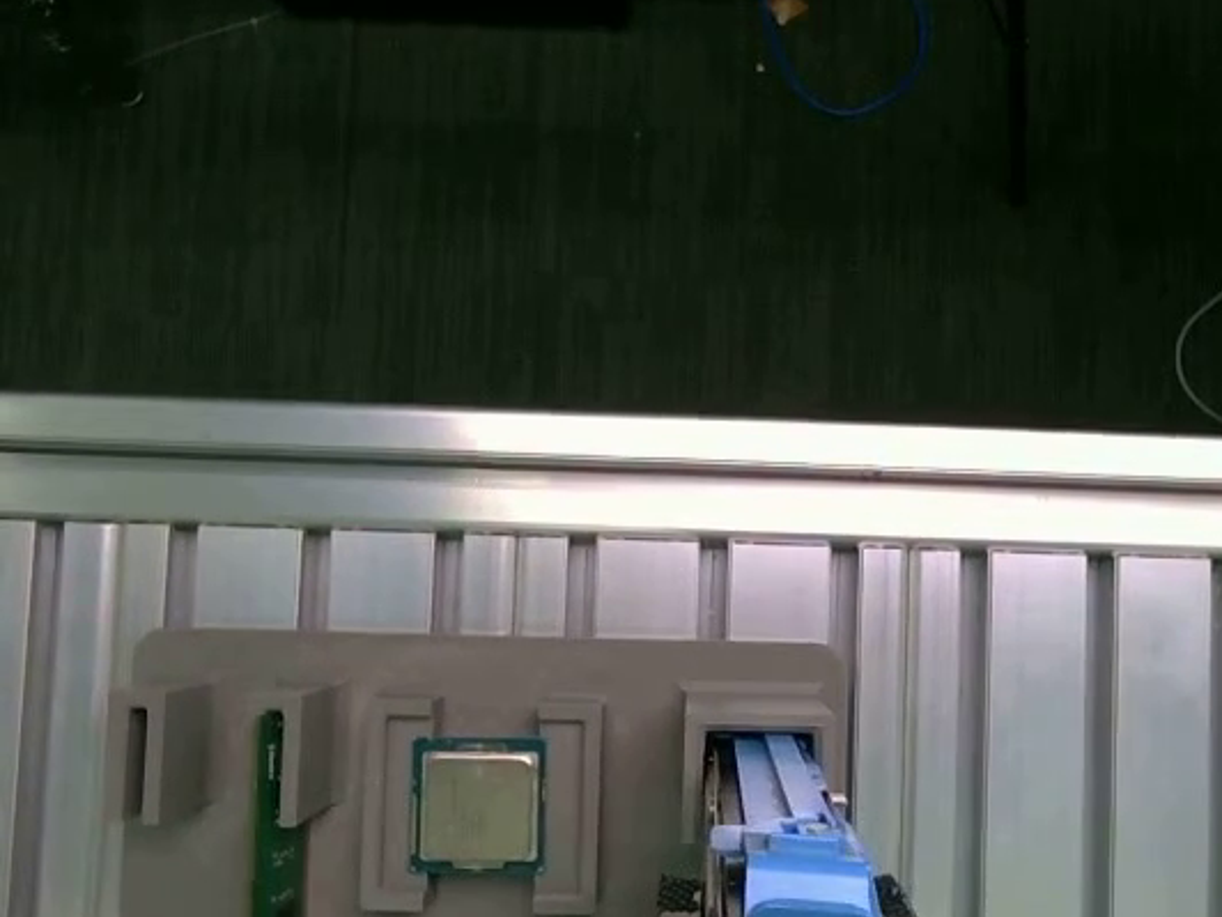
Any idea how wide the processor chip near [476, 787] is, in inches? Roughly 1.4 inches.
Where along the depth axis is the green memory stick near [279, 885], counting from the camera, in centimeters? Roughly 24.2 centimeters.
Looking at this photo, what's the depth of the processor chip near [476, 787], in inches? Roughly 9.7 inches.
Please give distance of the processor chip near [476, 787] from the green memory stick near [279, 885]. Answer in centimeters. Roughly 5.8 centimeters.
